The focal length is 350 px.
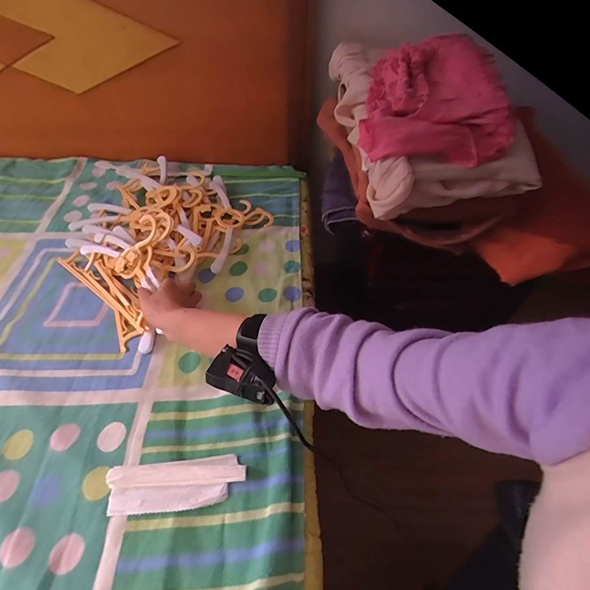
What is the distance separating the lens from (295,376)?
36.3cm

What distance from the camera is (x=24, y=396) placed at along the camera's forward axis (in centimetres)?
48.7

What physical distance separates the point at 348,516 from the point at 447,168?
2.443 feet

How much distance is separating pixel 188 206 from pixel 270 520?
59.0 cm

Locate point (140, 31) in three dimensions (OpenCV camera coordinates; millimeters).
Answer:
(-297, -507, 672)

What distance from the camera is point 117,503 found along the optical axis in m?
0.403

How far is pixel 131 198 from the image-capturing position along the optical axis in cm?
74.6

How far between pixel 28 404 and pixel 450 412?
1.753 feet

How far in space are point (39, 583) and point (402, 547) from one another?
686mm

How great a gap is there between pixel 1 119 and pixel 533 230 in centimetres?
115.0

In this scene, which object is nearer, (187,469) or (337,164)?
(187,469)

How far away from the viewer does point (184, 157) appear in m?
0.909

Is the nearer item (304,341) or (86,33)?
(304,341)

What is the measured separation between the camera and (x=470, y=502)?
0.812 meters

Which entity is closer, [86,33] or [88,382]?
[88,382]

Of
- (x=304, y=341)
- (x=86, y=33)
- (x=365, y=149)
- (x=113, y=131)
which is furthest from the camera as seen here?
(x=113, y=131)

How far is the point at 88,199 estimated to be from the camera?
778 millimetres

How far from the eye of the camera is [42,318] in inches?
22.73

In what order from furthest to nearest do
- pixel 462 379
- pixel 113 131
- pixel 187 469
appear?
pixel 113 131 > pixel 187 469 > pixel 462 379

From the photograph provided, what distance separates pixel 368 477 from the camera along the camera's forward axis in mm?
837

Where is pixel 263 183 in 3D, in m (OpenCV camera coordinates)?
(-0.075, -0.268, 0.835)

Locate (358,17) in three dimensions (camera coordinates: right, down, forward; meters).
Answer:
(0.109, -0.477, 0.601)

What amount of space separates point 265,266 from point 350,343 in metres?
0.345
